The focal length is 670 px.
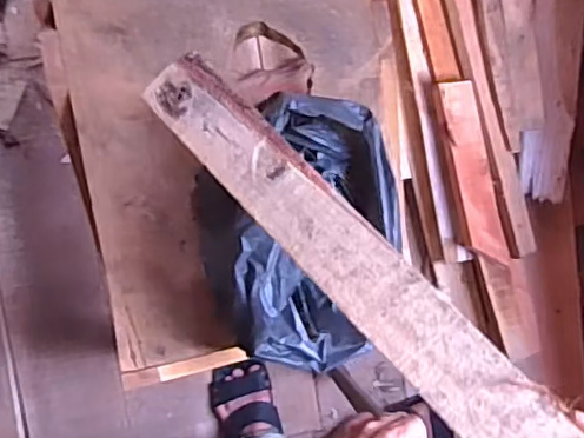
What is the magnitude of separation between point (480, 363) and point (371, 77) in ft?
1.31

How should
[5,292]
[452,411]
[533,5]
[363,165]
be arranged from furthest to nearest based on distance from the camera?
[5,292] → [533,5] → [363,165] → [452,411]

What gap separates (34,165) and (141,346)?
0.73 metres

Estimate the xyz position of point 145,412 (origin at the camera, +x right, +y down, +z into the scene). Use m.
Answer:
(-0.278, 0.372, 1.297)

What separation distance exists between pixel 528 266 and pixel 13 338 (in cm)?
95.2

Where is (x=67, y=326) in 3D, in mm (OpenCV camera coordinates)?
(-416, 206, 1307)

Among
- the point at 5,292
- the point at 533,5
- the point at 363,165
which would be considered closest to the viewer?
the point at 363,165

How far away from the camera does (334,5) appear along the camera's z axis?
688 millimetres

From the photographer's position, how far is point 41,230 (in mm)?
1299

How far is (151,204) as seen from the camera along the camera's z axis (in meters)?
0.67

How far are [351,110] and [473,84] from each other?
63.8 cm

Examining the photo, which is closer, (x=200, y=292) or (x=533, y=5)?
(x=200, y=292)

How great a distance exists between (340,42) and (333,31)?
1.3cm

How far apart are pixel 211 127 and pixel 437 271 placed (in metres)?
0.89

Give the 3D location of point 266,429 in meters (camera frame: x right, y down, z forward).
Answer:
(-0.047, 0.391, 1.232)

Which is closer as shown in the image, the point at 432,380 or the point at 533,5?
the point at 432,380

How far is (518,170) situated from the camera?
120.5 centimetres

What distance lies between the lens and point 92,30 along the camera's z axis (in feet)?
2.20

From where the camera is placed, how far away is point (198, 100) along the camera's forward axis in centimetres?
47.8

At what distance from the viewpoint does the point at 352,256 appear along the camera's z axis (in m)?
0.41

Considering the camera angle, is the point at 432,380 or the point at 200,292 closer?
the point at 432,380

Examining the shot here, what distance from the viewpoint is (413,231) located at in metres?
1.30

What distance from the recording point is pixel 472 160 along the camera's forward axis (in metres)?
1.18
